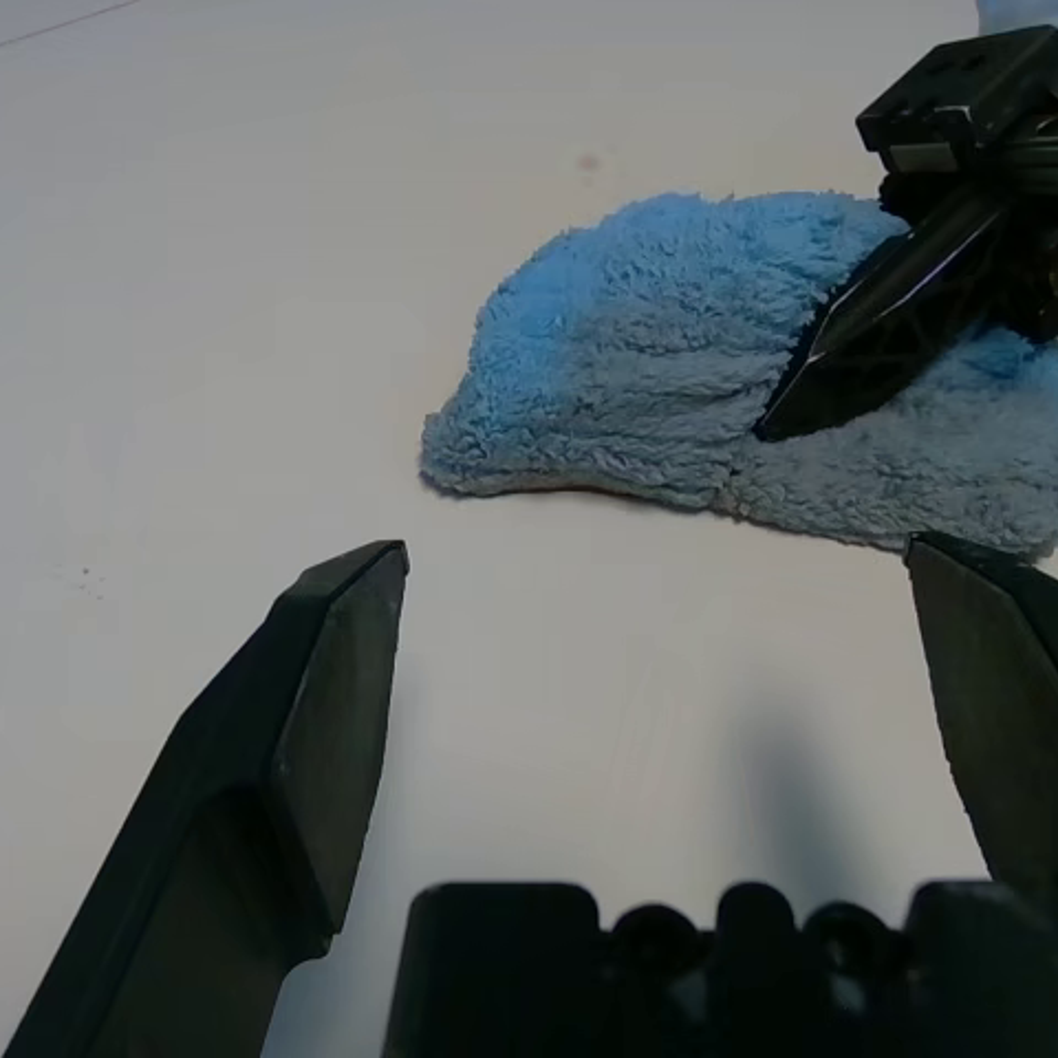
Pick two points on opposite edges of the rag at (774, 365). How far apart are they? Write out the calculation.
Physical size ≈ 7.8 cm
Edge pixels: (754, 522), (797, 192)
Size in pixels = sqrt((797 - 754)^2 + (522 - 192)^2) = 333 px
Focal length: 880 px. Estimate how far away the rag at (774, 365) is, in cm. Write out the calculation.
Depth = focal length * physical size / size in pixels = 880 * 7.8 / 333 = 20.6 cm
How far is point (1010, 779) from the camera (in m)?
0.091
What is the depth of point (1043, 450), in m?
0.201
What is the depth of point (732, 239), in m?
0.199
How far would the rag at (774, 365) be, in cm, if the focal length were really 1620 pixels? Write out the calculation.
Depth = focal length * physical size / size in pixels = 1620 * 7.8 / 333 = 37.9 cm
